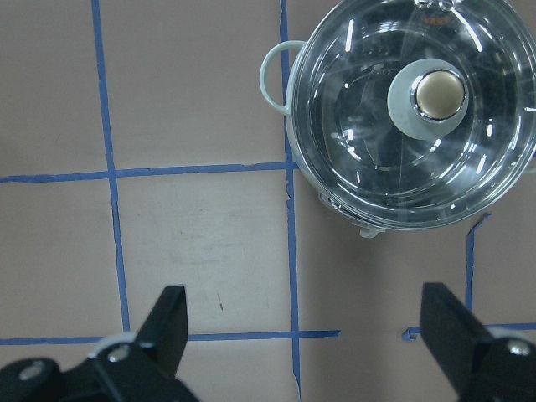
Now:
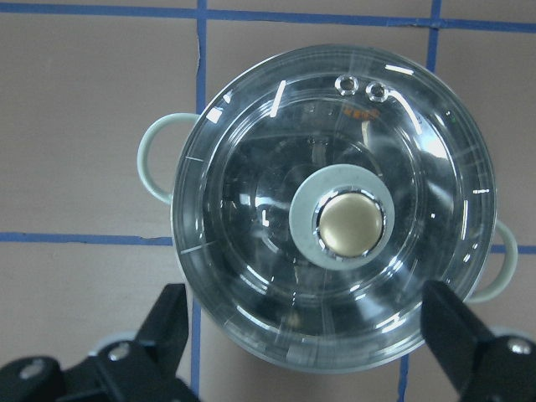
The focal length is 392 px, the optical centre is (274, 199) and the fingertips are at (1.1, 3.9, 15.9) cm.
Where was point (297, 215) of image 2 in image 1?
[394, 101]
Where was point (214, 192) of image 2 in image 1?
[319, 99]
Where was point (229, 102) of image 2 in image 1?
[334, 21]
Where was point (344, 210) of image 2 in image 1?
[435, 83]
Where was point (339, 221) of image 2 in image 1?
[432, 92]
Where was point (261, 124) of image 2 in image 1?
[356, 41]
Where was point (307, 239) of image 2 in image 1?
[403, 117]
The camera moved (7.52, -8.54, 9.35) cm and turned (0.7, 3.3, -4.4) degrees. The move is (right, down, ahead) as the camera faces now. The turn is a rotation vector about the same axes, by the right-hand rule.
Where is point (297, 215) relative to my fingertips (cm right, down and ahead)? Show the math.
In image 1: (394, 101)
Lens distortion: small
With the camera's turn undone = (394, 101) rotated by (-0.7, -3.3, 4.4) degrees = (376, 116)
Parallax in y = 116 − 215 = -99 px
Pixels from centre = 116 − 199 = -83 px
Depth = (focal length × move down − pixels from centre × move ahead) / parallax = (392 × (-8.54) − (-83) × 9.35) / (-99) = (-3347.68 − (-776.05)) / (-99) = -2571.63 / (-99) = 26.0 cm
Right of the camera = (x − centre x) × depth / focal length = (297 − 274) × 26.0 / 392 = 1.5 cm
Down from the camera = (y − centre y) × depth / focal length = (215 − 199) × 26.0 / 392 = 1.1 cm
Offset = (right, down, depth) − fingertips = (1.5, 1.1, 26.0) − (1.1, 3.9, 15.9) = (0.4, -2.8, 10.1) cm
Between the fingers? no
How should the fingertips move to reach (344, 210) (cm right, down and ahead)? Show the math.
In image 1: (435, 83)
Lens distortion: small
With the camera's turn undone = (435, 83) rotated by (-0.7, -3.3, 4.4) degrees = (417, 102)
Parallax in y = 102 − 210 = -108 px
Pixels from centre = 102 − 199 = -97 px
Depth = (focal length × move down − pixels from centre × move ahead) / parallax = (392 × (-8.54) − (-97) × 9.35) / (-108) = (-3347.68 − (-906.95)) / (-108) = -2440.73 / (-108) = 22.6 cm
Right of the camera = (x − centre x) × depth / focal length = (344 − 274) × 22.6 / 392 = 4.0 cm
Down from the camera = (y − centre y) × depth / focal length = (210 − 199) × 22.6 / 392 = 0.6 cm
Offset = (right, down, depth) − fingertips = (4.0, 0.6, 22.6) − (1.1, 3.9, 15.9) = (2.9, -3.3, 6.7) cm
Between the fingers? no
